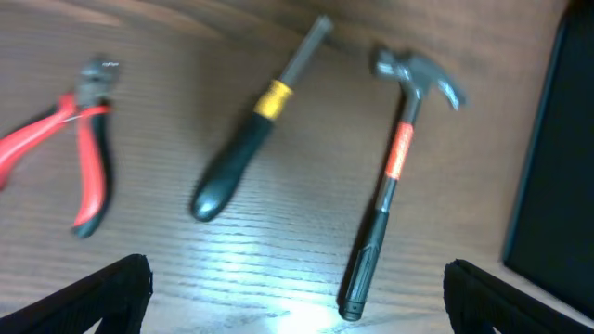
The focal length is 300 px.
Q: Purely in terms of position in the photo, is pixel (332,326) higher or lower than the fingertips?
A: Pixel (332,326) is lower in the photo.
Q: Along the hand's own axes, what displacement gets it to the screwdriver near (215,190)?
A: Go 5.0 cm to the left, 2.2 cm down and 8.8 cm forward.
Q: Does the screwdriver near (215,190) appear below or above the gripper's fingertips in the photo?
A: The screwdriver near (215,190) appears above the gripper's fingertips in the photo.
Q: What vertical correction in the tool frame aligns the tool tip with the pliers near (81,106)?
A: The up/down move of the end effector in its own frame that lines it up with the pliers near (81,106) is 2.7 cm up.
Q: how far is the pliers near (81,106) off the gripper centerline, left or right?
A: 13.0 cm to the left, approximately.
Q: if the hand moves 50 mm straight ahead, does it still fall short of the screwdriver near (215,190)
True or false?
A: True.
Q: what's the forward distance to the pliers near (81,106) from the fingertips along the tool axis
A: The pliers near (81,106): 10.5 cm.
